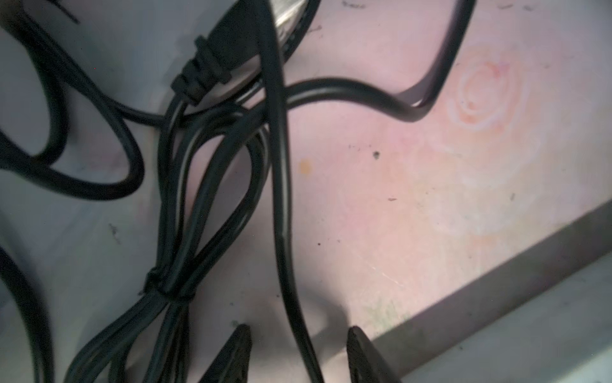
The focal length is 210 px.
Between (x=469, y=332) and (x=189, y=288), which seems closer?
(x=189, y=288)

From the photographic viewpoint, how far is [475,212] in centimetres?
9.8

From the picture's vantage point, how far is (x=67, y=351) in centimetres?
8.9

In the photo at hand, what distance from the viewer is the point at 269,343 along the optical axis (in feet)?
0.312

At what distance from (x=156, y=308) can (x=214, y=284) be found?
0.82 inches

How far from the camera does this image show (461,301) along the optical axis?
0.100 metres

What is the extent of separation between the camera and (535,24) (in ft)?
0.306

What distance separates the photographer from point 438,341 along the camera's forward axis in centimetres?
10.1

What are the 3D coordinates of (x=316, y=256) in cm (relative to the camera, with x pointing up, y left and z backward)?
(-2.2, -0.8, -9.4)

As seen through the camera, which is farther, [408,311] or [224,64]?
[408,311]

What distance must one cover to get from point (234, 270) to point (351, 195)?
5.8 centimetres

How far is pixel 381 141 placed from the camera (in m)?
0.092

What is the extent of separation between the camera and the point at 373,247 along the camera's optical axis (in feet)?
0.313

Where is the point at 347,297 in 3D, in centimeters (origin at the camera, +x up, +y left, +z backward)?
(-3.9, -2.1, -9.6)

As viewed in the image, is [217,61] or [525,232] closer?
[217,61]

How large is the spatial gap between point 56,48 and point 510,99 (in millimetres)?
182

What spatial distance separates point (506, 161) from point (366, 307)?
3.49 inches

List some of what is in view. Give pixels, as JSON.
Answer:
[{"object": "single black cord", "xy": [281, 199]}]
